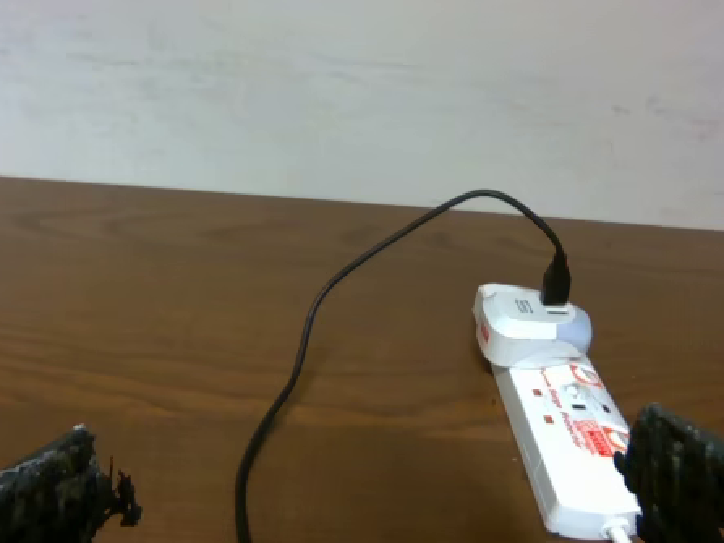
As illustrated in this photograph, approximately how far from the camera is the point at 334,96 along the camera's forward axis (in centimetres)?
56.7

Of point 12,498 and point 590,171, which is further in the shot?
point 590,171

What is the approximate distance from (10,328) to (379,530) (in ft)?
0.996

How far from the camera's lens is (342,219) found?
0.584m

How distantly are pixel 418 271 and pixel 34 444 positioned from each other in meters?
0.330

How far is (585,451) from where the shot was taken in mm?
289

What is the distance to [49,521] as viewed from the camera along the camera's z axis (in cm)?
7.7

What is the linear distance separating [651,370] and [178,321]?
0.360 m

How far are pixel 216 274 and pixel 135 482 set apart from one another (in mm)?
215

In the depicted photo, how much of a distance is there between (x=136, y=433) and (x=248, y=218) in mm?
306

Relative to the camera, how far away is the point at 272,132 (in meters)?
0.586

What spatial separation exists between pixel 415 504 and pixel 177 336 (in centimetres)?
21.1

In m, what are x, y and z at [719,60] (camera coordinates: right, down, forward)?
(0.368, -0.217, 0.549)

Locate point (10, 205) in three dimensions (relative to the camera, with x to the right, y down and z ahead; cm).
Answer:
(-37.7, -7.1, 54.9)

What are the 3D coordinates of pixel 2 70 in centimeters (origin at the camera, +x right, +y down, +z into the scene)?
(-38.7, -21.6, 55.0)

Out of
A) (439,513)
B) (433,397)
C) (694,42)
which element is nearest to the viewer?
(439,513)

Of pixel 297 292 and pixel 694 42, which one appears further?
pixel 694 42

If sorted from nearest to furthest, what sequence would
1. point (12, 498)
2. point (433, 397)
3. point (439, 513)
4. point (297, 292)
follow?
1. point (12, 498)
2. point (439, 513)
3. point (433, 397)
4. point (297, 292)

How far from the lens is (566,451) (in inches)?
11.34

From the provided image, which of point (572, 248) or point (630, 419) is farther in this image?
point (572, 248)

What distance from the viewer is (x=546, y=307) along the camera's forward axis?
34.7cm

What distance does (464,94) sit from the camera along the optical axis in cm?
56.6

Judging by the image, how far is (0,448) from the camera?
0.939ft
